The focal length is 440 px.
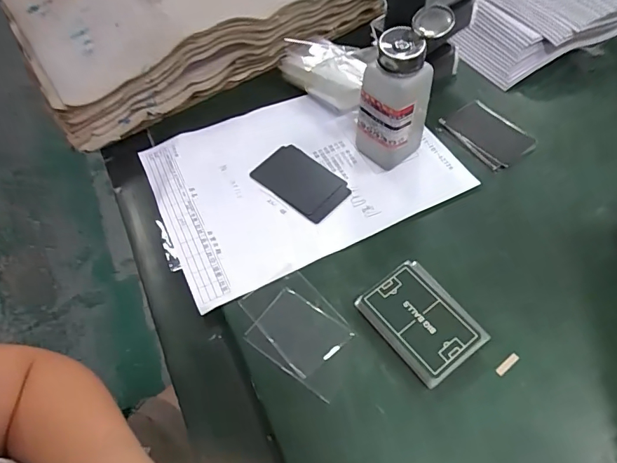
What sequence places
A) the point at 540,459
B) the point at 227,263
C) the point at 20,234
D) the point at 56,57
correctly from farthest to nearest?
1. the point at 20,234
2. the point at 56,57
3. the point at 227,263
4. the point at 540,459

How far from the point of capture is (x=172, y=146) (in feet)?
1.572

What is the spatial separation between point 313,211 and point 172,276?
0.146 m

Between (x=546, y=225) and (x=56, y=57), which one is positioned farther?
(x=56, y=57)

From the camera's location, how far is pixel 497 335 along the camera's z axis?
0.353m

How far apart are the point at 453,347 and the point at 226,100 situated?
1.289 ft

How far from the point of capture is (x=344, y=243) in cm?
40.9

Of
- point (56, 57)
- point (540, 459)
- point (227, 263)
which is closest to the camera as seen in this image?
point (540, 459)

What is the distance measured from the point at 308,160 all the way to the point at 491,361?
0.262 metres

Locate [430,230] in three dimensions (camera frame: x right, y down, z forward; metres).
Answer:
(0.114, -0.001, 0.410)

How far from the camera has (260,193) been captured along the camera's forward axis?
44.7 cm

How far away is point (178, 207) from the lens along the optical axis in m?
0.440

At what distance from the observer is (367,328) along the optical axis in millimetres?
362

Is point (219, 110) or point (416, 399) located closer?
point (416, 399)

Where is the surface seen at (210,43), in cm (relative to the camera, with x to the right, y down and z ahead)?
(-10.7, -20.6, 48.7)

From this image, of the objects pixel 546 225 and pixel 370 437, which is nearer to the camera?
pixel 370 437

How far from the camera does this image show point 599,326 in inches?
14.14

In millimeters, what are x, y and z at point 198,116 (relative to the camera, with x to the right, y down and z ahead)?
(-134, -140, 538)

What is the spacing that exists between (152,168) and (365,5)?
13.86 inches

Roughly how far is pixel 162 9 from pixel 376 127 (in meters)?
0.288

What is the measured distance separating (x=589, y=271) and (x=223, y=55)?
440mm

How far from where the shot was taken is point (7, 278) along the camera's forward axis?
130.7cm

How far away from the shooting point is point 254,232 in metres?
0.421
